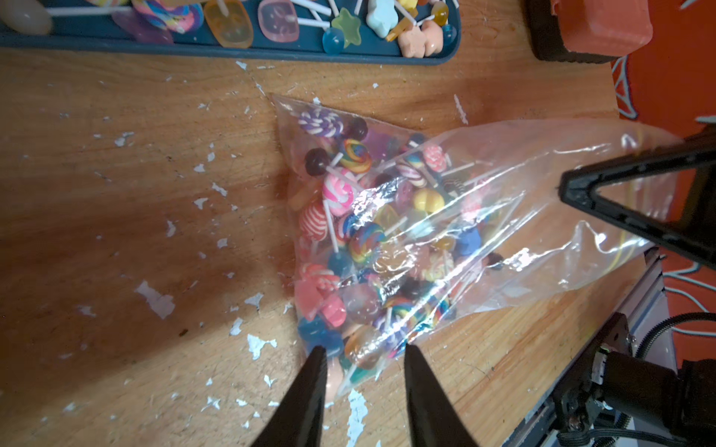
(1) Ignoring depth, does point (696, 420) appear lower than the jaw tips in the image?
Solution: Yes.
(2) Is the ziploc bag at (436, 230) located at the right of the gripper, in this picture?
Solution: Yes.
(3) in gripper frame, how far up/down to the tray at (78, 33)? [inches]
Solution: Up: 4 inches.
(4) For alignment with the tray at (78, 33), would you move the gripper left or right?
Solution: Left.
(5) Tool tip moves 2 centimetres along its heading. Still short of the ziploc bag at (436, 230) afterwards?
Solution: Yes.
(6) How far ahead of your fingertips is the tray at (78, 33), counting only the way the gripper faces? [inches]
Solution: Roughly 3 inches.
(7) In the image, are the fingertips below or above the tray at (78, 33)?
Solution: Below.
